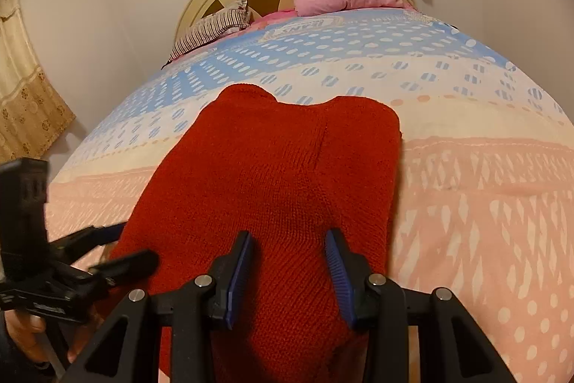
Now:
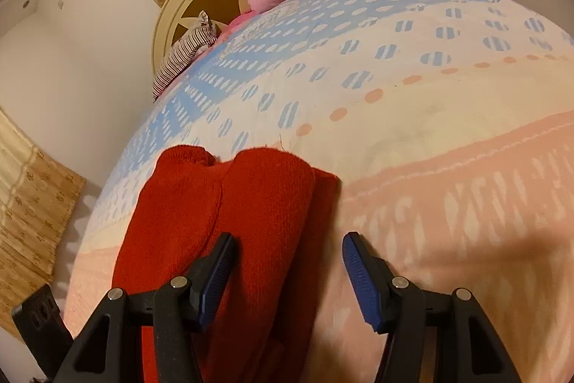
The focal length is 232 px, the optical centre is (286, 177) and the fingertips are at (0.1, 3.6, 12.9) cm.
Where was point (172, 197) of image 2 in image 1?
[255, 120]
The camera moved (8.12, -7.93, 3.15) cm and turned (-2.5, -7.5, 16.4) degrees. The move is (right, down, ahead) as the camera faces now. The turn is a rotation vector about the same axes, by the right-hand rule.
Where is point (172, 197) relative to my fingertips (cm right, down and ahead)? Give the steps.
Same point in image 1: (255, 120)
Lens distortion: too large to triangulate
Depth ≈ 17.8 cm
Right of the camera ≈ -9.6 cm
Down from the camera ≈ 1.7 cm
From the fingertips = (right, down, depth) − fingertips = (-9.6, 1.7, 17.8) − (0.1, 3.6, 12.9) = (-9.7, -1.9, 4.9) cm
Between the fingers? no
